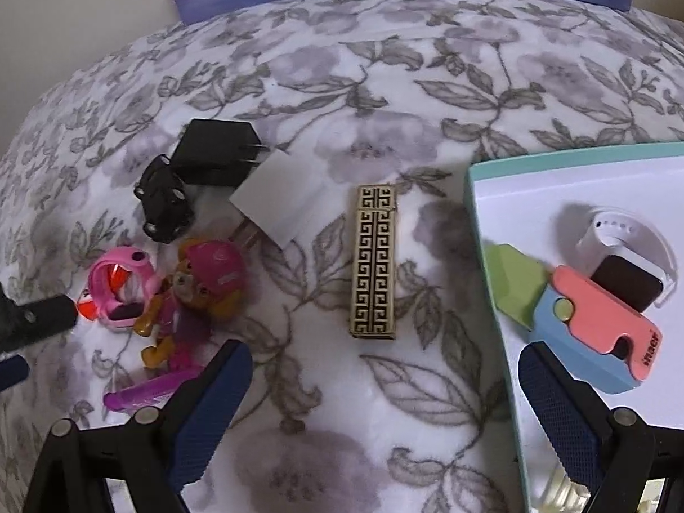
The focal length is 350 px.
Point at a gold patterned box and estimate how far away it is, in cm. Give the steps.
Position in the image: (375, 262)
Edge pixels: (352, 261), (394, 262)
Span in pixels = √((394 − 352)² + (262 − 261)²) = 42 px
Real span ≈ 2.0 cm
Distance = focal length × real span ÷ span in pixels = 350 × 2.0 ÷ 42 = 16.7 cm
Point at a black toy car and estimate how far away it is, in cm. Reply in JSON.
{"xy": [165, 203], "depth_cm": 18.3}
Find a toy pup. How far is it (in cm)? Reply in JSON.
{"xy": [202, 298], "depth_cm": 16.0}
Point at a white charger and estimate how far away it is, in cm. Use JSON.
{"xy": [281, 205], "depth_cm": 17.5}
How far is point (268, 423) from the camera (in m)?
0.152
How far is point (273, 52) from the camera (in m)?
0.275
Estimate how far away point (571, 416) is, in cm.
7.2
